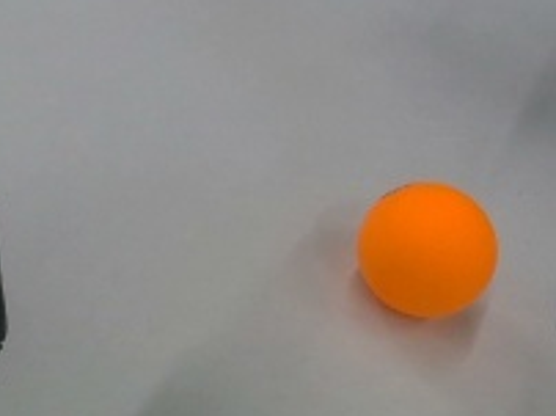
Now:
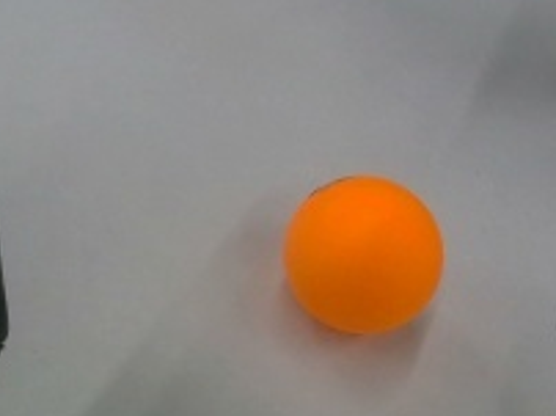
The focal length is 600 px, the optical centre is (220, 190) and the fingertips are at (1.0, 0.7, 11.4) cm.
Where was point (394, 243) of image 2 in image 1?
[454, 239]
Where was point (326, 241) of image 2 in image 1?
[395, 236]
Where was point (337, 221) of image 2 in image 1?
[404, 220]
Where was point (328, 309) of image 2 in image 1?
[397, 296]
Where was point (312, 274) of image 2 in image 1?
[383, 265]
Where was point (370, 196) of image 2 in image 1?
[433, 199]
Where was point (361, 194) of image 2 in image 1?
[426, 196]
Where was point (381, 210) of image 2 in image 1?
[442, 211]
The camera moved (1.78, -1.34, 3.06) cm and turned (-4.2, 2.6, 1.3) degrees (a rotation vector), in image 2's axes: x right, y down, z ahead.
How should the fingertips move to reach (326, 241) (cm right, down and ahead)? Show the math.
In image 1: (395, 236)
Lens distortion: small
Corrected for the turn = (395, 236) rotated by (4.2, -2.6, -1.3) degrees = (366, 188)
Disparity in y = 188 − 241 = -53 px
Pixels from centre = 188 − 190 = -2 px
Depth = (focal length × move down − pixels from centre × move ahead) ÷ disparity = (600 × (-1.34) − (-2) × 3.06) ÷ (-53) = (-804 − (-6.12)) ÷ (-53) = -797.88 ÷ (-53) = 15.1 cm
Right of the camera = (x − centre x) × depth ÷ focal length = (326 − 220) × 15.1 ÷ 600 = 2.7 cm
Down from the camera = (y − centre y) × depth ÷ focal length = (241 − 190) × 15.1 ÷ 600 = 1.3 cm
Offset = (right, down, depth) − fingertips = (2.7, 1.3, 15.1) − (1.0, 0.7, 11.4) = (1.7, 0.6, 3.7) cm
Would the fingertips close on that exact spot? no
